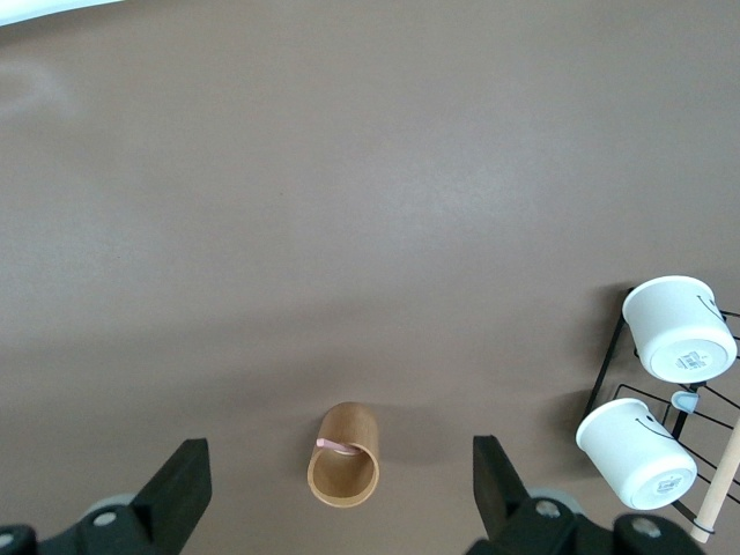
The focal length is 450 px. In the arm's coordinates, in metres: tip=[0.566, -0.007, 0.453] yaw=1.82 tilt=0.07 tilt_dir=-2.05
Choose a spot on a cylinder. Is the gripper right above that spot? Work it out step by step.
Cylinder: at (342, 479)
Going straight down, the gripper lands at: (378, 298)
Offset right in the image ~ -0.046 m
Offset up in the image ~ -0.221 m
Image right, in the arm's axes = (cos(yaw), sin(yaw)) = (cos(1.82), sin(1.82)) = (-0.247, 0.969)
Image up, in the arm's axes = (-sin(yaw), cos(yaw)) = (-0.969, -0.247)
Move = offset right * image right + offset up * image up = -0.046 * (-0.247, 0.969) + (-0.221) * (-0.969, -0.247) = (0.226, 0.010) m
Target = tip + move = (0.566, -0.007) + (0.226, 0.010) = (0.792, 0.003) m
Length of the move = sqrt(0.226**2 + 0.010**2) = 0.226 m
Lined up (within 0.02 m)? 0.226 >= 0.02, so no
